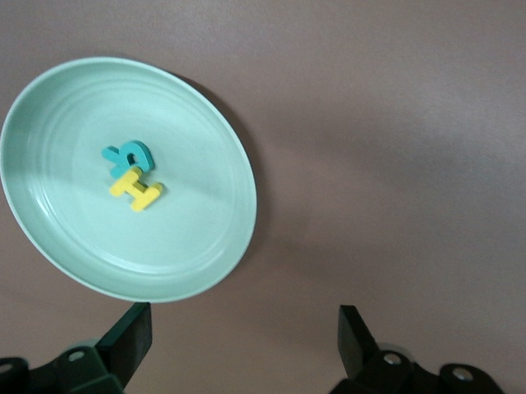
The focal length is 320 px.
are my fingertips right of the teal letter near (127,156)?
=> yes
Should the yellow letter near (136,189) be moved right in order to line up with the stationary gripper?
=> yes
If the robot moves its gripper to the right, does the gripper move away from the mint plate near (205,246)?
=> yes
